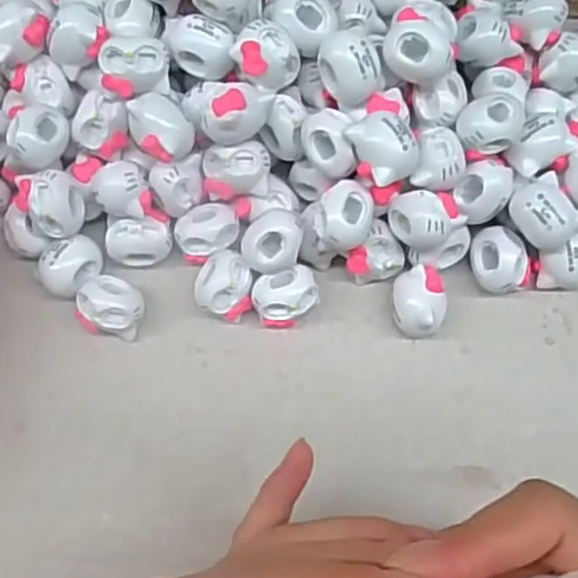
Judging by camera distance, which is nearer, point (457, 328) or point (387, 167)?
point (387, 167)

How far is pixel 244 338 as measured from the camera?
288 mm

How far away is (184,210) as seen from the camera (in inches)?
11.07

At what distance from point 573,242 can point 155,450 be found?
177 mm

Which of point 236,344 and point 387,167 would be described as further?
point 236,344

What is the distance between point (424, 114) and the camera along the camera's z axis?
0.903ft

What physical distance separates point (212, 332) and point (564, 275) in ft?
0.456

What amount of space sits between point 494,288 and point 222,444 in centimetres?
12.1

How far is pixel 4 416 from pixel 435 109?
7.94 inches

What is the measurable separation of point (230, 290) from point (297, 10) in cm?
10.7

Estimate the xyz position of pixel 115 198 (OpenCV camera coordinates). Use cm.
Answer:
(-6.5, -3.4, 27.1)

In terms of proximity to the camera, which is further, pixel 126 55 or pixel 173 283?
pixel 173 283

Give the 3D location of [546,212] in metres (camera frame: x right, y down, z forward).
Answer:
(0.093, -0.028, 0.262)

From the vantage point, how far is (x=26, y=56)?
28.2cm

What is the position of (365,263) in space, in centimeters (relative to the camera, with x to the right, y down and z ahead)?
(2.9, -1.0, 27.5)

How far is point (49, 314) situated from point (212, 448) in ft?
0.281

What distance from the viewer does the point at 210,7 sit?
0.860 feet

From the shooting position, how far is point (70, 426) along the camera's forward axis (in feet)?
0.901

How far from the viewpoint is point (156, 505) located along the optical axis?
0.263 meters

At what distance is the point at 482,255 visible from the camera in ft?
0.919

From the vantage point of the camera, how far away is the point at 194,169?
276 mm
